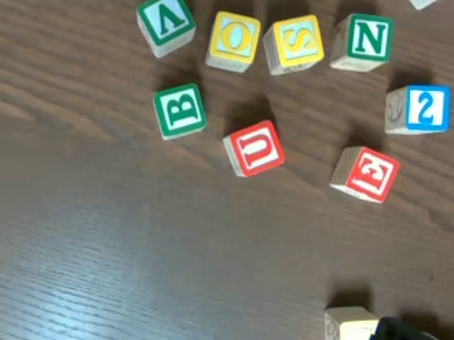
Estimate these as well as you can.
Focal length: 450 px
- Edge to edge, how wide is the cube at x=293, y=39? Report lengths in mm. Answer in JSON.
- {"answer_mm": 36}
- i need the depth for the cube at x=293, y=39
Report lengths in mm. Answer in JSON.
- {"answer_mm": 296}
